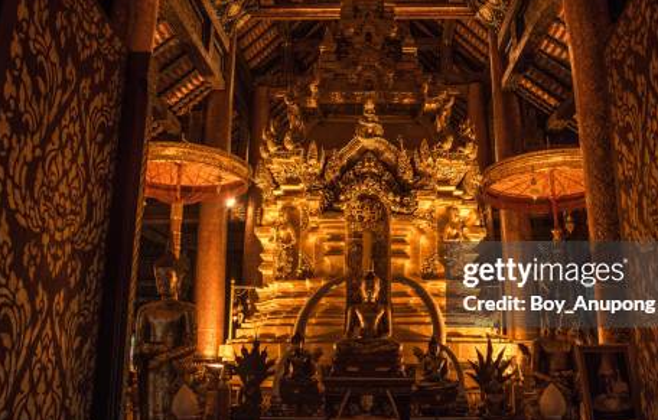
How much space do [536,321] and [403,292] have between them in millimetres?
2430

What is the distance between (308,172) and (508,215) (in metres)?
4.05

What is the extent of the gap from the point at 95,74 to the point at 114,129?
0.32 meters

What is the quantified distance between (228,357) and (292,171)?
3.60 meters

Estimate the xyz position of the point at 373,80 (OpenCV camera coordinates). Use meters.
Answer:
(0.90, -2.65, 10.97)

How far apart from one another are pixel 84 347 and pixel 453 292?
309 inches

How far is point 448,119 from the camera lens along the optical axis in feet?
35.7

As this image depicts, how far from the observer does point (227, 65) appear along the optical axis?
1181cm

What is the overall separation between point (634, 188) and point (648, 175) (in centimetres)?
20

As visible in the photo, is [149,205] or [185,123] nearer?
[185,123]

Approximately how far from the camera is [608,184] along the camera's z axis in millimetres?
5179

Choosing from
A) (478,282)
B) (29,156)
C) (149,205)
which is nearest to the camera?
(29,156)

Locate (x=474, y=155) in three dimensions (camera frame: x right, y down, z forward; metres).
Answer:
(2.84, -1.07, 10.45)

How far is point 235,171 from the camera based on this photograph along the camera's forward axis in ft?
27.8

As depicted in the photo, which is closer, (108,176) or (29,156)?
(29,156)

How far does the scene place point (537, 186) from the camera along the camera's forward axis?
8.09 metres

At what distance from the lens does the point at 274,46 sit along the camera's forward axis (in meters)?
15.8

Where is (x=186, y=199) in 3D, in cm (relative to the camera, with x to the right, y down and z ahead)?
(-239, -18, 940)

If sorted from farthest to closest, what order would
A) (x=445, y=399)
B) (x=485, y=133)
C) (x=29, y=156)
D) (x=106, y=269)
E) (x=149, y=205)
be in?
1. (x=149, y=205)
2. (x=485, y=133)
3. (x=445, y=399)
4. (x=106, y=269)
5. (x=29, y=156)

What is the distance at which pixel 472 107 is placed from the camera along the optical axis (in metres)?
14.2

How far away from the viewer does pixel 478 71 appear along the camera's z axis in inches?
590

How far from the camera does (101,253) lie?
2.80m

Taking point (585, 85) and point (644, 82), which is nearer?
point (644, 82)
